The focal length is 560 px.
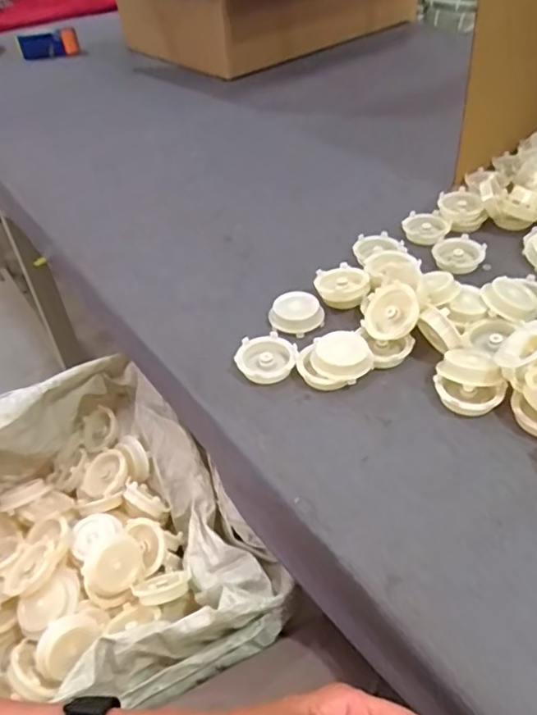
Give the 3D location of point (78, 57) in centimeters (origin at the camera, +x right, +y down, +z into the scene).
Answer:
(-50.6, -79.9, 148.1)

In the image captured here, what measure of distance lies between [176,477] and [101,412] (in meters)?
0.157

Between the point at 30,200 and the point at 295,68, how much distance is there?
0.662m

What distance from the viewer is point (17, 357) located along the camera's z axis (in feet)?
5.782

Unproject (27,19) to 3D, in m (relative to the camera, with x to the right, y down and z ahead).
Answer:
(-0.780, -1.097, 1.800)

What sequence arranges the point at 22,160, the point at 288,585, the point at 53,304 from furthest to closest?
the point at 53,304, the point at 22,160, the point at 288,585

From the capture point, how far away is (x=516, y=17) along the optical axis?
69.3cm

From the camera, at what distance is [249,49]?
1.204 metres

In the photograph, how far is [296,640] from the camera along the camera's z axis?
1.589 feet

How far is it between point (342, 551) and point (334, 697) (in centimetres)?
11.7

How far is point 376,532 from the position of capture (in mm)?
414

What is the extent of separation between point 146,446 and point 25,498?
144 millimetres

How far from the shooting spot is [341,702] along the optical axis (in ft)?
0.972

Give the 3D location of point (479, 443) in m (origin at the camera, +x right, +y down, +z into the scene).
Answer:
(0.179, 0.073, 0.470)

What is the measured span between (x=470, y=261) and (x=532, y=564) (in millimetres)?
368

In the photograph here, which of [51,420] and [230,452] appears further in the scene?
[51,420]

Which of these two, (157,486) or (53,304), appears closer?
(157,486)

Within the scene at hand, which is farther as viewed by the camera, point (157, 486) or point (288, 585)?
point (157, 486)

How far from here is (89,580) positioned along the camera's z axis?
53.7 cm

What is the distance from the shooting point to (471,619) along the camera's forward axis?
36.7cm

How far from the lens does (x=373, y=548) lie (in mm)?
404

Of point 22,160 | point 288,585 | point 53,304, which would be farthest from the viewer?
point 53,304

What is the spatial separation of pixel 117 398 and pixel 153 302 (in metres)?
0.168
